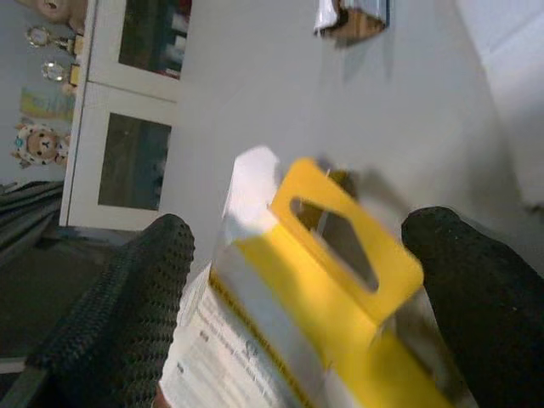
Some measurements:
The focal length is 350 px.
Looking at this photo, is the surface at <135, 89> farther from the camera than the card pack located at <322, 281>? Yep
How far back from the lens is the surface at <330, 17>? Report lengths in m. ~0.13 m
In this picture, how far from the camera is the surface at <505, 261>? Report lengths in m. ~0.07 m
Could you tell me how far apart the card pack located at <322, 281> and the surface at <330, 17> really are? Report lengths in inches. ~4 in
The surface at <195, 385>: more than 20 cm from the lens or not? Nope
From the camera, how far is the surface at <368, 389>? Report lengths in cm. ~9 cm
